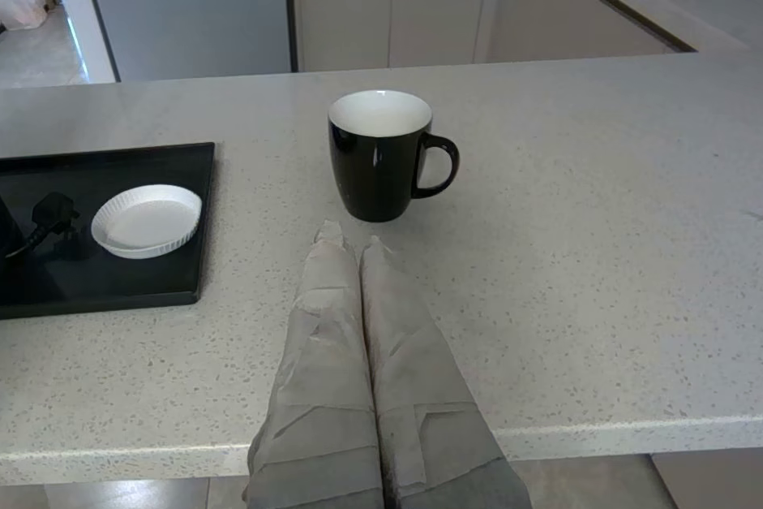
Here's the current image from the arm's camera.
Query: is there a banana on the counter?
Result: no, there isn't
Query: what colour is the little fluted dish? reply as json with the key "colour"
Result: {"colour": "white"}
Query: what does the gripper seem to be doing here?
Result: reaching for a mug
Query: In the real world, how wide is the mug near 387,153? [centimeters]
Result: 9.3
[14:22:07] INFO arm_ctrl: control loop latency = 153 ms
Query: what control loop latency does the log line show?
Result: the log shows a control loop latency of 153 ms.
